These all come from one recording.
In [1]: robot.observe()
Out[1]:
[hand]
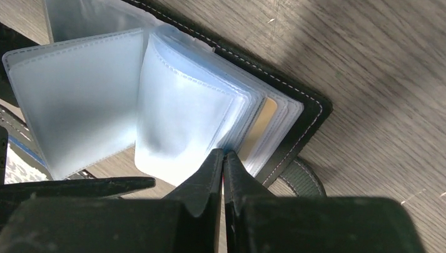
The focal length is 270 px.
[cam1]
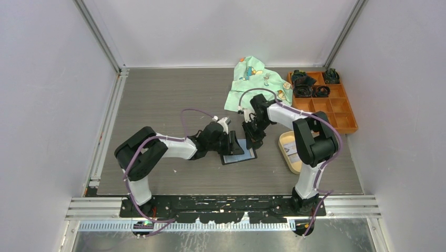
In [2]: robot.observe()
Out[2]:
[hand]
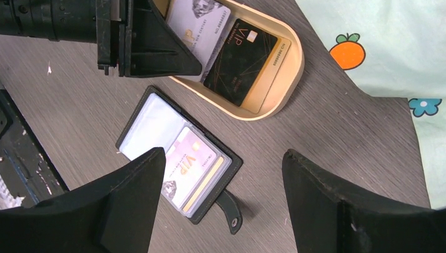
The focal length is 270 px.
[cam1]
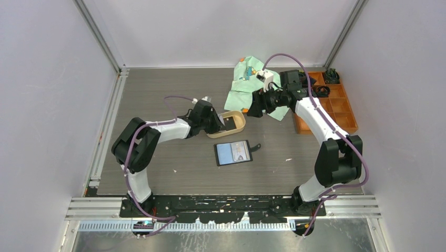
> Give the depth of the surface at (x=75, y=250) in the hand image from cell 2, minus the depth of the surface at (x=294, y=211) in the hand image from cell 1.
3.2cm.
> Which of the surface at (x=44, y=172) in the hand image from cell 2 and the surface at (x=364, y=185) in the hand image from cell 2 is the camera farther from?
The surface at (x=44, y=172) in the hand image from cell 2.
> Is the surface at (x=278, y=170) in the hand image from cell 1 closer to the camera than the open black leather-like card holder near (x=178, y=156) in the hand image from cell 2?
Yes.
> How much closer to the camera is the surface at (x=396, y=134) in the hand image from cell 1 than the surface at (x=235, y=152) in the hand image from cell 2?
20.5cm.
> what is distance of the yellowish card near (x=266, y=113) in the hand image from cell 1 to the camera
12.1cm.
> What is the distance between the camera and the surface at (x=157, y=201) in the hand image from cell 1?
3.4cm.
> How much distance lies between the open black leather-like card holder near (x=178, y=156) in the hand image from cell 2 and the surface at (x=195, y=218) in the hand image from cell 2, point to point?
7.8cm.
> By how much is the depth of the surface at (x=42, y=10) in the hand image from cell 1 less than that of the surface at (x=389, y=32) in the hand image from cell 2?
8.3cm.
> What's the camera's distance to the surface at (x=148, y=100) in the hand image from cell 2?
34.8cm.
